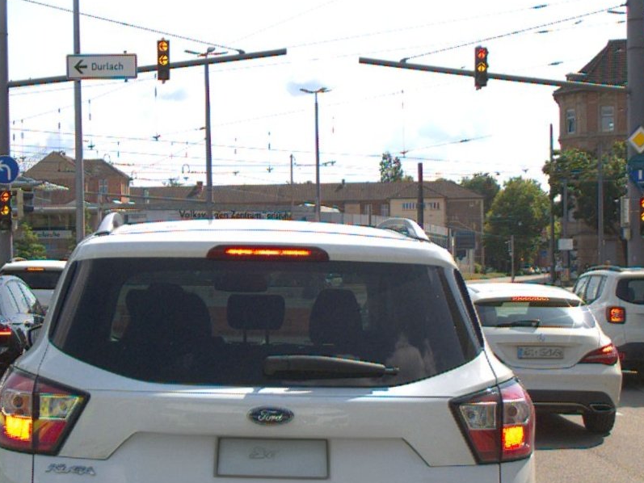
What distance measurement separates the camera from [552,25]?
29.1m

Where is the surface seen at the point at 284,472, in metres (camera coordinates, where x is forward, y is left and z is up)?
(3.68, 0.11, -0.62)

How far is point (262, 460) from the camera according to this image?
12.0 feet

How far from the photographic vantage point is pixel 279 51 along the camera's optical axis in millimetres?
28230

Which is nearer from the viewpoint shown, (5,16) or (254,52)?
(5,16)

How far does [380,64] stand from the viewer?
28668 millimetres

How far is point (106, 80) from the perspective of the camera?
27.6 m

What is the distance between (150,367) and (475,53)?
83.9 feet

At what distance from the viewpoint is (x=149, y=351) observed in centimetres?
365

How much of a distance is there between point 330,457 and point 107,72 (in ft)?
81.0

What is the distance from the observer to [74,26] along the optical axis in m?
34.7

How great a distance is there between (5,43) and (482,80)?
405 inches

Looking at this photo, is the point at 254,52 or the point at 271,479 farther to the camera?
the point at 254,52

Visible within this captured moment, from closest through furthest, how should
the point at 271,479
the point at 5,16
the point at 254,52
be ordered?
the point at 271,479 < the point at 5,16 < the point at 254,52

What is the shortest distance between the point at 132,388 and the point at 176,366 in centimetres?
15

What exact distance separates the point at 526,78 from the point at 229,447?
2633 cm

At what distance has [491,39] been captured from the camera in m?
28.9

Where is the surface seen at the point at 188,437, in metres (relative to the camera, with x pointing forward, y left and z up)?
(3.56, 0.37, -0.51)

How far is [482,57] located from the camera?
28.5 meters

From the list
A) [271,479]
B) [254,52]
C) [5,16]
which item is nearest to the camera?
[271,479]

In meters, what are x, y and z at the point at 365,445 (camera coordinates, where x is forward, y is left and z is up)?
(3.59, -0.12, -0.53)

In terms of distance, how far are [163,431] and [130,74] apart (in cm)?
2466
